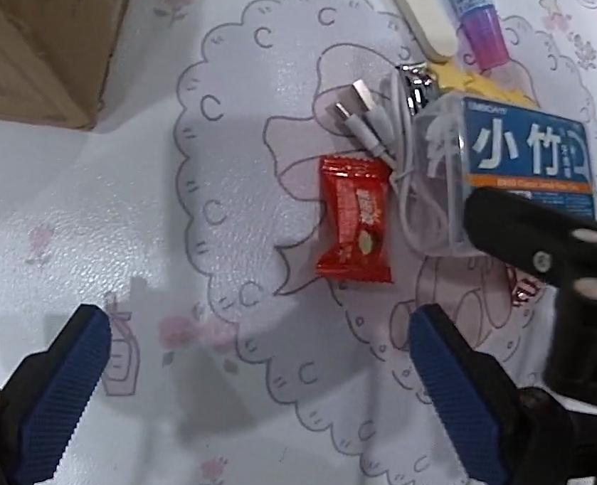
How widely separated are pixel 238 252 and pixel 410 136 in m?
0.079

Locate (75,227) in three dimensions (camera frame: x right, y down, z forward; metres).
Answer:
(-0.080, -0.004, 0.143)

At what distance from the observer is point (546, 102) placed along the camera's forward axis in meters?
0.194

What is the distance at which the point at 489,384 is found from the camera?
0.279 ft

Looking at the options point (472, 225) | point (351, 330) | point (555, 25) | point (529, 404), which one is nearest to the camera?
point (529, 404)

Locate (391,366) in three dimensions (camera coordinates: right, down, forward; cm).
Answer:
(3.8, 5.2, 17.3)

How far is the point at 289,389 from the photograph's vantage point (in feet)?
0.534

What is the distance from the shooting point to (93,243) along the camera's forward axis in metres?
0.145

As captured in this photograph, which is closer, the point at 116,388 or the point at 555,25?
the point at 116,388

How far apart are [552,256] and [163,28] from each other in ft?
0.501

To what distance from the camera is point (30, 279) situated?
0.139 metres

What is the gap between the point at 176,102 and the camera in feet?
0.494

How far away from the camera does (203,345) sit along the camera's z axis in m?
0.155

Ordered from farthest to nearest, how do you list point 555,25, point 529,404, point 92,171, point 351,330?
point 555,25 > point 351,330 > point 92,171 > point 529,404

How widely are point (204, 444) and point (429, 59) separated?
0.186m

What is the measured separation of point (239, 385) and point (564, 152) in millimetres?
154

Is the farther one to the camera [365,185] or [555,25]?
[555,25]

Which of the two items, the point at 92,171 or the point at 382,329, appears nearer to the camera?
the point at 92,171

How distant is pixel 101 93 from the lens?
14.3 centimetres

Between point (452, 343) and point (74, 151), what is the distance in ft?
0.454

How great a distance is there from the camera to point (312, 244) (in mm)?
163

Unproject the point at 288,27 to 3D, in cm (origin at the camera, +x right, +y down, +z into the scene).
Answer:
(-0.3, -8.6, 16.0)

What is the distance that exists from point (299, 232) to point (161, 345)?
66mm
